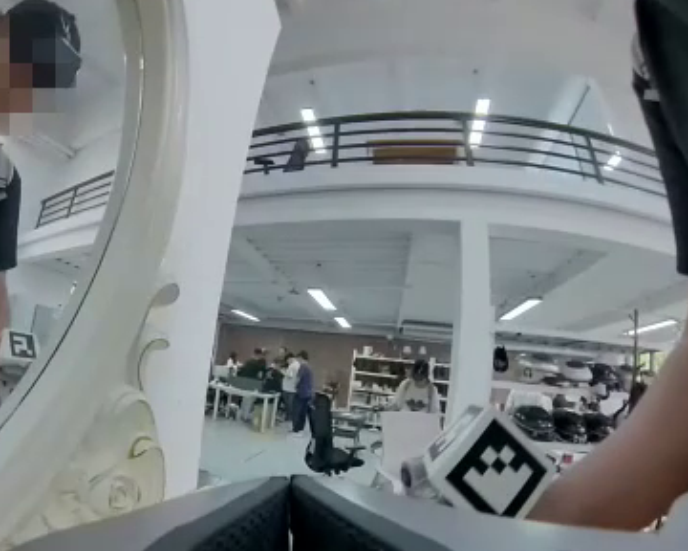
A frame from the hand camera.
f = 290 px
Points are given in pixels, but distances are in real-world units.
Measured point to point, pixel (299, 425) and pixel (390, 211) are 362 cm apart.
Pixel (299, 425) has a depth from the camera of 425 cm.
The depth of pixel (320, 207) is 279 cm.
The range from the camera to pixel (453, 190) is 256 cm.
In terms of distance to the camera, between pixel (167, 196) and pixel (459, 389) the larger belongs to pixel (459, 389).
From where the picture was taken, pixel (390, 211) is about 261 cm away.
The camera is separated from pixel (232, 308) by 477 cm.
